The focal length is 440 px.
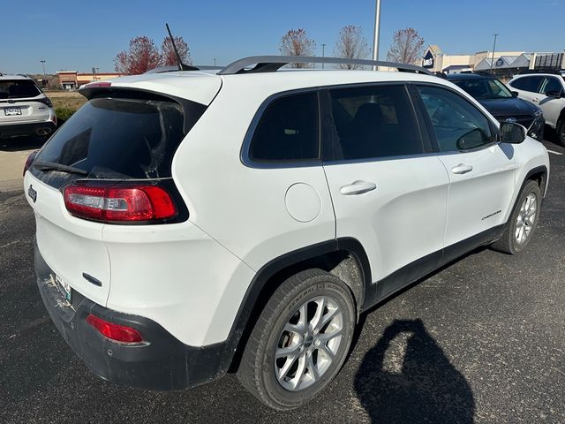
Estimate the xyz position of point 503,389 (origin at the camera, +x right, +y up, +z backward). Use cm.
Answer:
(126, -102, -251)

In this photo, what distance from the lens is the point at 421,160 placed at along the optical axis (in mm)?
2900

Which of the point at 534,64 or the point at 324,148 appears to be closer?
the point at 324,148

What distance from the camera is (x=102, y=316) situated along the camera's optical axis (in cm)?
188

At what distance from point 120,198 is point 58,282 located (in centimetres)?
86

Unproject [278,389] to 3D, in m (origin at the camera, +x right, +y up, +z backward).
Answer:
(-0.02, -0.91, -2.27)

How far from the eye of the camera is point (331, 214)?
2.26 m

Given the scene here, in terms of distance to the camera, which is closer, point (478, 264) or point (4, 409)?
point (4, 409)

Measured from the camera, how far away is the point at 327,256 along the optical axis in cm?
251

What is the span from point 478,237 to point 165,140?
2720 mm

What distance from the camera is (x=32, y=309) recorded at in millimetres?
3424

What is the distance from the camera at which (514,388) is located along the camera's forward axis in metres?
2.53

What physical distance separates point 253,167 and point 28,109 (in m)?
9.90

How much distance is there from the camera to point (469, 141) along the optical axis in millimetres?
3410

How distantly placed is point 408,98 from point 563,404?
2020mm

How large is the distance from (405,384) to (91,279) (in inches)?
72.2

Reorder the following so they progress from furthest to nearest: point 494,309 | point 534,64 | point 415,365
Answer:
point 534,64
point 494,309
point 415,365

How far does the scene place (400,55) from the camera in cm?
3281

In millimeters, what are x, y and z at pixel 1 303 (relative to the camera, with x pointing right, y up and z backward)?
(-2251, -731, -3516)

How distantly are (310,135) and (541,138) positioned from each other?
30.3 ft

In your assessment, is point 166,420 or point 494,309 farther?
point 494,309

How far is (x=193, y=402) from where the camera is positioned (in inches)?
96.9

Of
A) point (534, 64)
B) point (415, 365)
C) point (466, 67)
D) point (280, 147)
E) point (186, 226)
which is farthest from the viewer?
point (466, 67)
